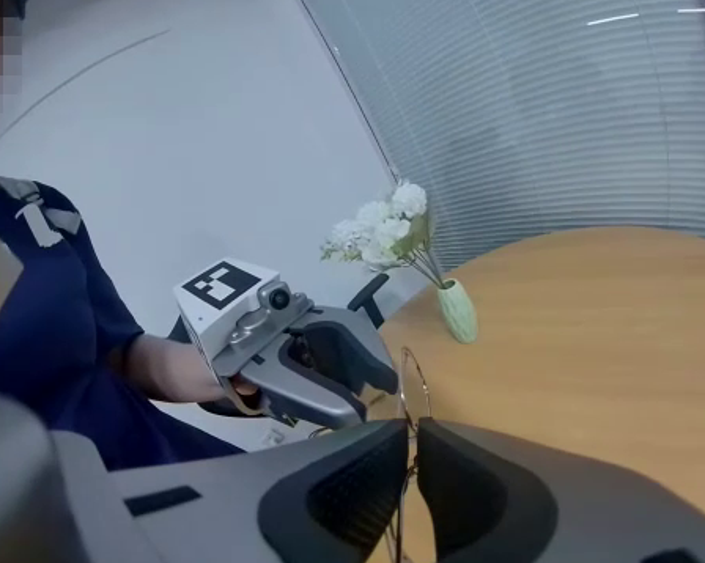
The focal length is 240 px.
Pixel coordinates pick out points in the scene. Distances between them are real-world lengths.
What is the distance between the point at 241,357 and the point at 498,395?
0.321 metres

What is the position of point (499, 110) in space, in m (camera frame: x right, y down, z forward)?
(0.371, -0.486, 0.501)

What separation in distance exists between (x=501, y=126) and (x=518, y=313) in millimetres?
539

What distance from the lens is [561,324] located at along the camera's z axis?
0.952 ft

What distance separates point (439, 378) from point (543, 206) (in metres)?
0.597

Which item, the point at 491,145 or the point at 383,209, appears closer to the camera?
the point at 383,209

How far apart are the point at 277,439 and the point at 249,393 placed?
1.073 metres

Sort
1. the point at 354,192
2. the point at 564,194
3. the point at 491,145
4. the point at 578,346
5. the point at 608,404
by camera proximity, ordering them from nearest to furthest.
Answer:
the point at 608,404
the point at 578,346
the point at 564,194
the point at 491,145
the point at 354,192

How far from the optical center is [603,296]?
0.881 ft

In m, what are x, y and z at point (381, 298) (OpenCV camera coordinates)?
(0.137, 0.078, 1.129)

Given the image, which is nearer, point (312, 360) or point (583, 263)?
point (312, 360)

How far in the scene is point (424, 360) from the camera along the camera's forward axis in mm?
410

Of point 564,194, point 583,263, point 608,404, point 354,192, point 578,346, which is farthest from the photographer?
point 354,192

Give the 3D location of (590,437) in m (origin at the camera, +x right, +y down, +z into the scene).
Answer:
(0.260, 0.178, 0.148)

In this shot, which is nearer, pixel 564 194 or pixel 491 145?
pixel 564 194

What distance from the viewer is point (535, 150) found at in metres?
0.482

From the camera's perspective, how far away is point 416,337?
18.76 inches

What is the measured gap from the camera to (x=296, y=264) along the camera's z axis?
96.8 cm

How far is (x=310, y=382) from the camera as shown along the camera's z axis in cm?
15.3

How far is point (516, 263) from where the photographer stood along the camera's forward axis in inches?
19.02

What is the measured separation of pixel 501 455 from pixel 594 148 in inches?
28.42

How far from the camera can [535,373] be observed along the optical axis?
259 millimetres

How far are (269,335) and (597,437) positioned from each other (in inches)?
14.40
